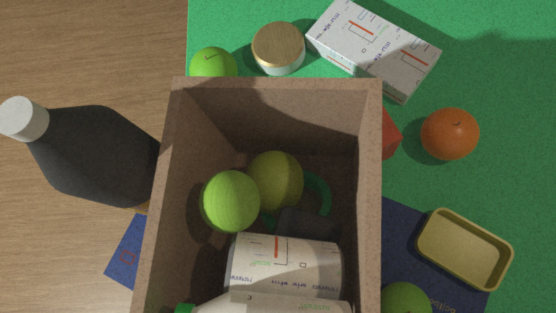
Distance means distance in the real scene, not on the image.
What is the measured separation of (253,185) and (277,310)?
0.117 metres

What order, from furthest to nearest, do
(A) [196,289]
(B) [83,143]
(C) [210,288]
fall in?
(C) [210,288] > (A) [196,289] > (B) [83,143]

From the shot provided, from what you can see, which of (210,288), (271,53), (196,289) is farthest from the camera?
(271,53)

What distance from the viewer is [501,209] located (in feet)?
1.578

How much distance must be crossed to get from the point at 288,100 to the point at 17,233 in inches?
54.68

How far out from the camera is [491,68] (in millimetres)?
539

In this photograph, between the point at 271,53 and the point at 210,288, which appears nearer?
the point at 210,288

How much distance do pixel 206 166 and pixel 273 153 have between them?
0.267 ft

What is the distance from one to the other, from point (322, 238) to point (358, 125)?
0.133 m

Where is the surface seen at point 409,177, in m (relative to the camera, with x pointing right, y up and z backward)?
(0.188, -0.030, -0.510)

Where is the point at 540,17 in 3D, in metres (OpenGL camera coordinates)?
(0.405, 0.215, -0.551)

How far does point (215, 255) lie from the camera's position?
46.7 cm

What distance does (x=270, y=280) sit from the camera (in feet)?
1.058

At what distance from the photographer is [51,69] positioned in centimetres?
148.9

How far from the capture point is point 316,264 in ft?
1.089

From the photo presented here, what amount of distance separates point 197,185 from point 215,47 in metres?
0.250

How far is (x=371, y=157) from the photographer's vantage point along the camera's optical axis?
0.991 feet

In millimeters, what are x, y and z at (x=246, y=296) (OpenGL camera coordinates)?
(-26, -115, -294)

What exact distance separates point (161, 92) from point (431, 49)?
1.100m

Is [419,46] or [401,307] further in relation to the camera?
[419,46]

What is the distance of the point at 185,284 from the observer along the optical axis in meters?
0.376

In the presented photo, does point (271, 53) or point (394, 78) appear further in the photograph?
point (271, 53)

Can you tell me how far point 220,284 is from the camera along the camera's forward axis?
0.497 m
